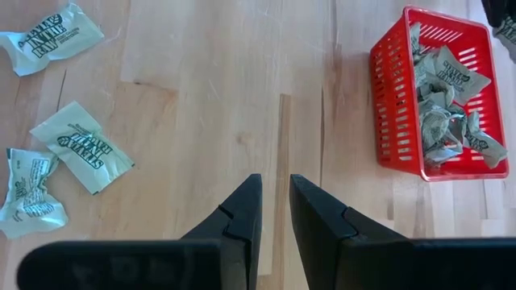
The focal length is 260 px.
| the small pale crinkly packet near (68, 132) width | 0.03 meters. |
| length (the small pale crinkly packet near (68, 132)) | 0.06 meters. |
| far object the red basket vs the small pale crinkly packet near (68, 132) | The red basket. |
